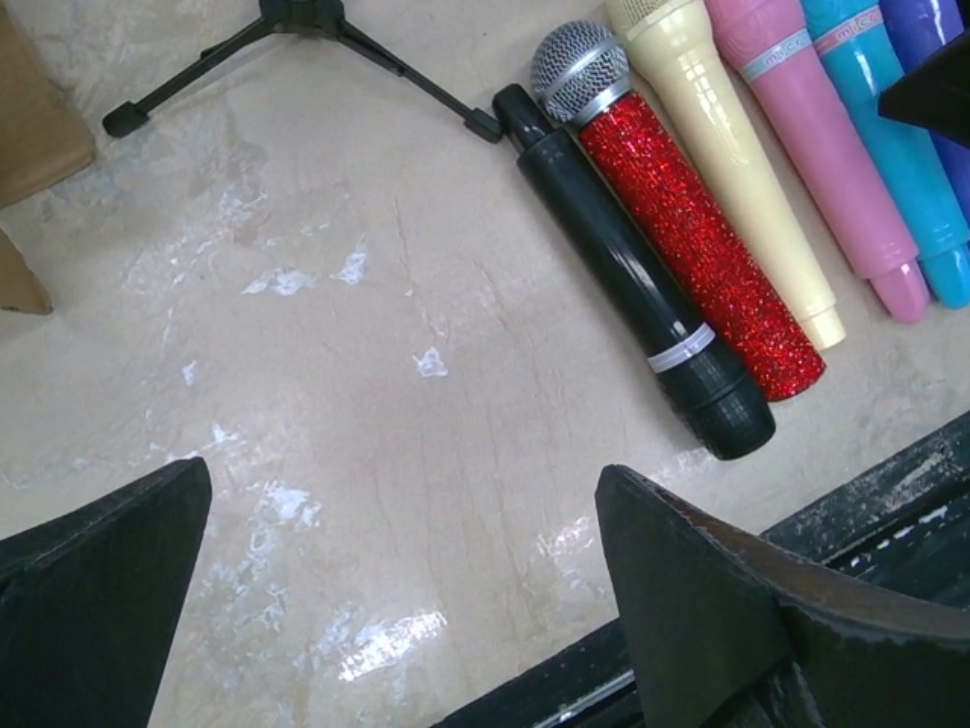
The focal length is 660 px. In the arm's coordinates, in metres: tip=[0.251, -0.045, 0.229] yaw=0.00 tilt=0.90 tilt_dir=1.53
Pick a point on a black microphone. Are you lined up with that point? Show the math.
Black microphone: pixel (713, 395)
Going straight down, the gripper lands at: (398, 433)
Offset right in the picture ≈ 0.163 m
Offset up in the picture ≈ 0.023 m
Picture right, in the arm's axes = (cos(yaw), sin(yaw)) = (cos(0.00), sin(0.00)) = (1.000, 0.000)
Picture up, in the arm's axes = (-sin(yaw), cos(yaw)) = (0.000, 1.000)
Move = offset right * picture right + offset up * picture up = 0.163 * (1.000, 0.000) + 0.023 * (0.000, 1.000) = (0.163, 0.023) m
Target = tip + move = (0.251, -0.045) + (0.163, 0.023) = (0.414, -0.022) m
Length of the move = sqrt(0.163^2 + 0.023^2) = 0.165 m
Lined up (within 0.02 m)? 0.165 >= 0.02, so no
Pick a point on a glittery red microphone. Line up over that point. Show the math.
Glittery red microphone: pixel (584, 94)
Going straight down, the gripper lands at: (398, 433)
Offset right in the picture ≈ 0.093 m
Offset up in the picture ≈ 0.176 m
Picture right, in the arm's axes = (cos(yaw), sin(yaw)) = (cos(0.00), sin(0.00)) = (1.000, 0.000)
Picture up, in the arm's axes = (-sin(yaw), cos(yaw)) = (0.000, 1.000)
Move = offset right * picture right + offset up * picture up = 0.093 * (1.000, 0.000) + 0.176 * (0.000, 1.000) = (0.093, 0.176) m
Target = tip + move = (0.251, -0.045) + (0.093, 0.176) = (0.344, 0.131) m
Length of the move = sqrt(0.093^2 + 0.176^2) = 0.199 m
Lined up before moving (within 0.02 m)? 0.199 >= 0.02, so no
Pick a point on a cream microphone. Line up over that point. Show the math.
Cream microphone: pixel (655, 37)
Going straight down, the gripper lands at: (398, 433)
Offset right in the picture ≈ 0.132 m
Offset up in the picture ≈ 0.209 m
Picture right, in the arm's axes = (cos(yaw), sin(yaw)) = (cos(0.00), sin(0.00)) = (1.000, 0.000)
Picture up, in the arm's axes = (-sin(yaw), cos(yaw)) = (0.000, 1.000)
Move = offset right * picture right + offset up * picture up = 0.132 * (1.000, 0.000) + 0.209 * (0.000, 1.000) = (0.132, 0.209) m
Target = tip + move = (0.251, -0.045) + (0.132, 0.209) = (0.383, 0.164) m
Length of the move = sqrt(0.132^2 + 0.209^2) = 0.247 m
Lined up before moving (within 0.02 m)? 0.247 >= 0.02, so no
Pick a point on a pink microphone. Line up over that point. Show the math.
Pink microphone: pixel (820, 158)
Going straight down, the gripper lands at: (398, 433)
Offset right in the picture ≈ 0.230 m
Offset up in the picture ≈ 0.153 m
Picture right, in the arm's axes = (cos(yaw), sin(yaw)) = (cos(0.00), sin(0.00)) = (1.000, 0.000)
Picture up, in the arm's axes = (-sin(yaw), cos(yaw)) = (0.000, 1.000)
Move = offset right * picture right + offset up * picture up = 0.230 * (1.000, 0.000) + 0.153 * (0.000, 1.000) = (0.230, 0.153) m
Target = tip + move = (0.251, -0.045) + (0.230, 0.153) = (0.481, 0.108) m
Length of the move = sqrt(0.230^2 + 0.153^2) = 0.276 m
Lined up before moving (within 0.02 m)? 0.276 >= 0.02, so no
